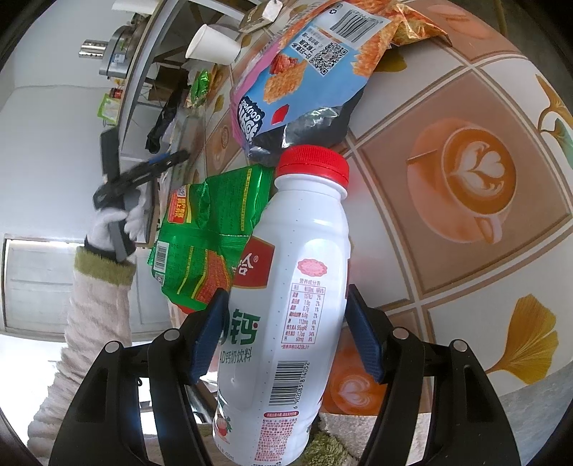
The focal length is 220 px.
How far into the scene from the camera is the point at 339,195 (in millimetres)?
110

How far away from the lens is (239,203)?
7.56 inches

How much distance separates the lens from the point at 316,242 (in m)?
0.09

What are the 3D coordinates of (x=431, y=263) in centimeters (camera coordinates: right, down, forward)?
(7.0, 1.2, 8.8)

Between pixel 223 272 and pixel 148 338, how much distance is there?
6.603 feet

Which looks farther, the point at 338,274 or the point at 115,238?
the point at 115,238

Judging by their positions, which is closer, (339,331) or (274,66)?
(339,331)

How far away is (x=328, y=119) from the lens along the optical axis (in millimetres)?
122

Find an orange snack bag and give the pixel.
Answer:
[404, 22]

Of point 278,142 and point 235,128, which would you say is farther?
point 235,128

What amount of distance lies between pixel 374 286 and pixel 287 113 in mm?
117

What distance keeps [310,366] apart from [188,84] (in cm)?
144.6

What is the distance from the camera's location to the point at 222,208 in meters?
0.21

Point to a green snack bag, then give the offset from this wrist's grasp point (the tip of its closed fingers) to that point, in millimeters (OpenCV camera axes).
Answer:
(208, 233), offset (-90, -41, 120)

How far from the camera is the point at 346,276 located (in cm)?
10.1

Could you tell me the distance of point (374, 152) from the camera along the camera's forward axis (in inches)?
4.49

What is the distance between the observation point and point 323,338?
89mm

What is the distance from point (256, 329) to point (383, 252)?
0.07 metres

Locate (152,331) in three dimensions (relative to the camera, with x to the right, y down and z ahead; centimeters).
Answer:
(-120.8, 86.2, 162.7)

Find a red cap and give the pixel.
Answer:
[313,165]
